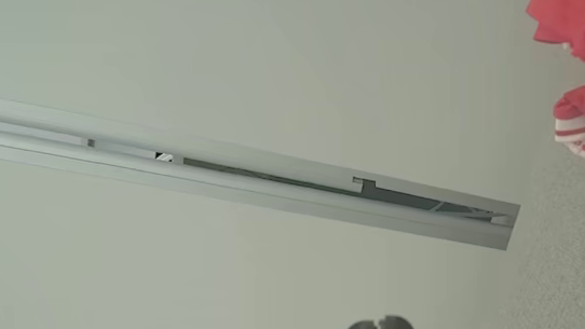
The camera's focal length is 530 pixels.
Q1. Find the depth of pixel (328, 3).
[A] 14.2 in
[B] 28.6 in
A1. B

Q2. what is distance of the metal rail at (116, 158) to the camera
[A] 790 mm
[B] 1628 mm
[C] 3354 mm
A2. A

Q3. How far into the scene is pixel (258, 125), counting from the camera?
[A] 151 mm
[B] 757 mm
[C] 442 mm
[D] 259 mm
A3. B

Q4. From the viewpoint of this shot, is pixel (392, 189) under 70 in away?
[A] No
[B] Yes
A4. B

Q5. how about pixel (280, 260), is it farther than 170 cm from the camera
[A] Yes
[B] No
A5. B

